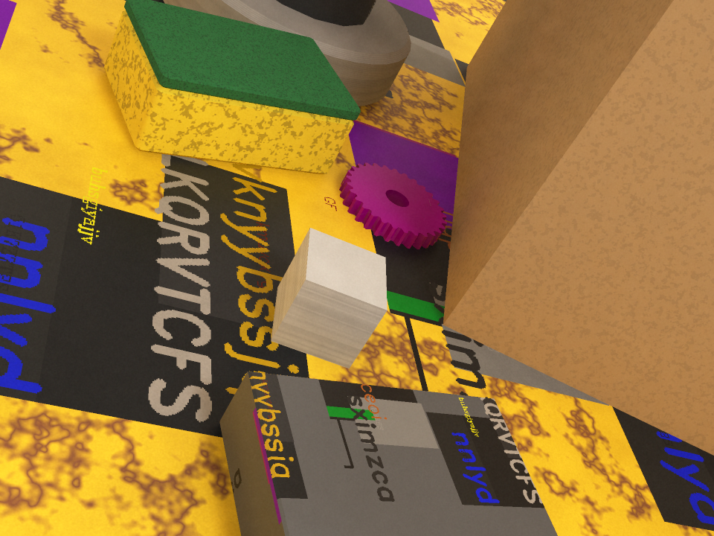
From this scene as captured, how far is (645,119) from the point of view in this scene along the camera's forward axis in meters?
0.31

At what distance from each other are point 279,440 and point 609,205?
161mm

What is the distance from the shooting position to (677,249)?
340 mm

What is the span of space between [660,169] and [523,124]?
0.09 metres

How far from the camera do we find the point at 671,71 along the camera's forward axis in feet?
0.99

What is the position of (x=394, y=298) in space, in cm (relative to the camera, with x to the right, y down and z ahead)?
(1.6, 1.3, 37.4)

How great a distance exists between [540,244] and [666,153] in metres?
0.06

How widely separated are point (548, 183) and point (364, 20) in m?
0.20

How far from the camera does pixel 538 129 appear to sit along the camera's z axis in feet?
1.23

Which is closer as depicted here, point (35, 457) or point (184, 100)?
point (35, 457)

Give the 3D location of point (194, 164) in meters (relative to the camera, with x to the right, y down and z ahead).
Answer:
(-0.069, -0.044, 0.381)

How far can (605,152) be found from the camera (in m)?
0.32

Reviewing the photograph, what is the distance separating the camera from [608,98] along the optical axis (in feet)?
1.02

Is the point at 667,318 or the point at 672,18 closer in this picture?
the point at 672,18

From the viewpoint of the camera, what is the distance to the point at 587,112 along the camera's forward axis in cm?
32.2

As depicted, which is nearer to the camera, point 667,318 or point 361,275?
point 361,275

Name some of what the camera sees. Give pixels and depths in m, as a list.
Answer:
- block [330,299]: 0.307 m

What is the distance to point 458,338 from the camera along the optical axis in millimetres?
373
